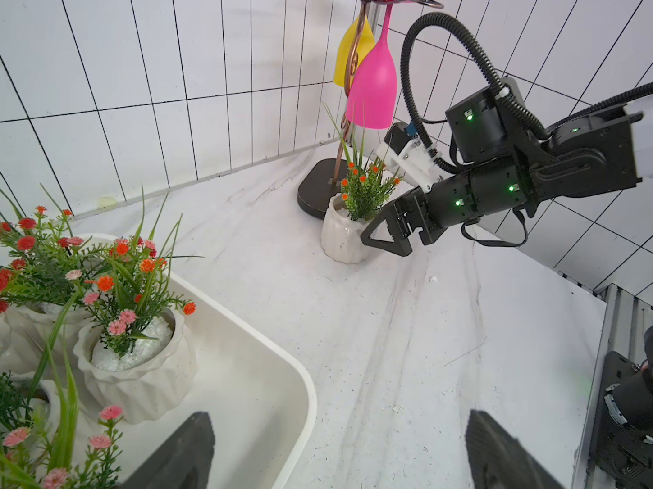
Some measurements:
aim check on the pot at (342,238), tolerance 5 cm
no
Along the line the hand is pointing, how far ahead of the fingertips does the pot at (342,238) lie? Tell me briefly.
Something like 37 cm.
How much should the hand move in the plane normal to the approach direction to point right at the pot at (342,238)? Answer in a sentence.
Move 1 cm to the right and 11 cm down.
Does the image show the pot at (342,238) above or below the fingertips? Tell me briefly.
The pot at (342,238) appears above the fingertips in the image.
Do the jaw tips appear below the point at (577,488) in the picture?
No.
